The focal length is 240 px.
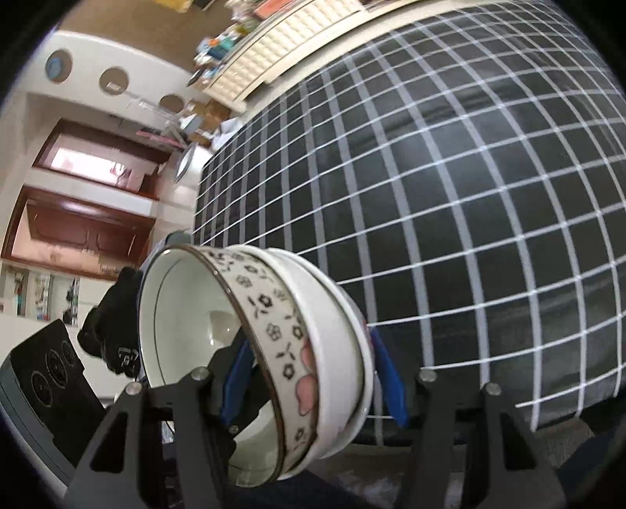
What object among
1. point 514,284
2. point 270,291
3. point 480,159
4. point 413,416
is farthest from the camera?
point 480,159

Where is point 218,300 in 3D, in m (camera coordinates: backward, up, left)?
(-0.128, -0.020, 0.054)

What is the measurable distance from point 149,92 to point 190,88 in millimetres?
367

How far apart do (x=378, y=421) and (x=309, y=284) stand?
18.3 cm

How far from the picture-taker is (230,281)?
74 mm

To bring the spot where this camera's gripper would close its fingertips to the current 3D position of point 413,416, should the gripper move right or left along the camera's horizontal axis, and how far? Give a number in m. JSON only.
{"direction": "right", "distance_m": 0.030}

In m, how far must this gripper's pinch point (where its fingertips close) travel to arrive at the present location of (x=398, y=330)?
0.106

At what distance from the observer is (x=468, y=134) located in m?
0.177

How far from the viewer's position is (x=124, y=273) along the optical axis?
2.648 ft

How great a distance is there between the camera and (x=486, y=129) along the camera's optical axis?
164 mm

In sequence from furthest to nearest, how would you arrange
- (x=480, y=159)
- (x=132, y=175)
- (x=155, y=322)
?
1. (x=132, y=175)
2. (x=480, y=159)
3. (x=155, y=322)

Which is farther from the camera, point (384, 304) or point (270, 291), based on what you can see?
point (384, 304)

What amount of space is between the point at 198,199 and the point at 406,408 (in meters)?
0.596

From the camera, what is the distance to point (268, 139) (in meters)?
0.381

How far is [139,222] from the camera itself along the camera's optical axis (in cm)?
224.8

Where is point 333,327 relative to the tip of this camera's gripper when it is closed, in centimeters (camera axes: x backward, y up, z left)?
(3.9, 1.2, -0.6)

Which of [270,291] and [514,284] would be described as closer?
[270,291]

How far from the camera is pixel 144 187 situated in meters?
3.217

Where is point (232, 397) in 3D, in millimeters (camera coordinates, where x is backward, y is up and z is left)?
(-70, -45, 28)

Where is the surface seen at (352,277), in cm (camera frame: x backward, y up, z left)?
(-24.0, -1.2, -3.9)

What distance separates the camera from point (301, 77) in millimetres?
1065

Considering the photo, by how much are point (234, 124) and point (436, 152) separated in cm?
161.4

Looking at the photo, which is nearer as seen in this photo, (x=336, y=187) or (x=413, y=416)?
(x=413, y=416)

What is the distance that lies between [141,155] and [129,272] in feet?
9.313

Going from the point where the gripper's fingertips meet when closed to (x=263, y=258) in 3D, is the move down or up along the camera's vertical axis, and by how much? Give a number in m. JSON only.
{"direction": "up", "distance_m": 0.039}

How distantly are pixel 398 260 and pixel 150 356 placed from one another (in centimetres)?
21.3

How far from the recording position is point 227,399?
0.067m
